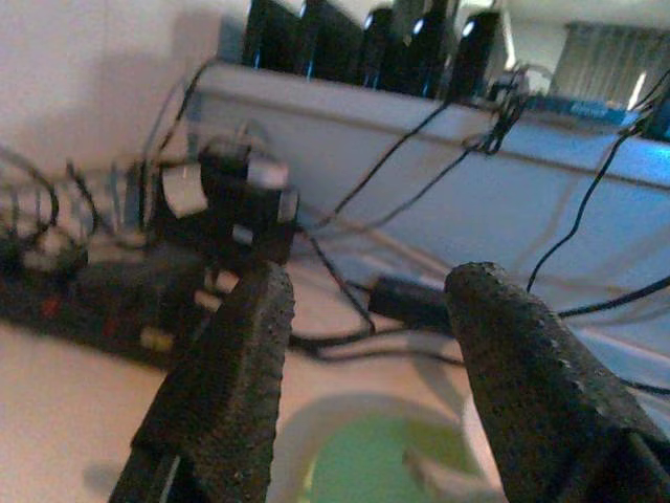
Operator: Camera distance of the point at (319, 289)? Roughly is fine. Tell me briefly.
Robot: Roughly 502 millimetres from the viewpoint.
Operator: At what distance from the camera does the point at (382, 284) appear? Roughly is fine. Answer in a sentence.
Robot: The depth is 484 millimetres.
Operator: What distance separates the point at (136, 78) from the camera? Roughly is fine. Answer in a sentence.
Robot: I'd say 532 millimetres.
Operator: The point at (113, 303) — depth? Roughly is fine. Tell me briefly.
Robot: Depth: 296 millimetres.
Operator: How far back from the lens is the point at (510, 260)? Roughly is fine. Tell me briefly.
Robot: Maybe 450 millimetres.
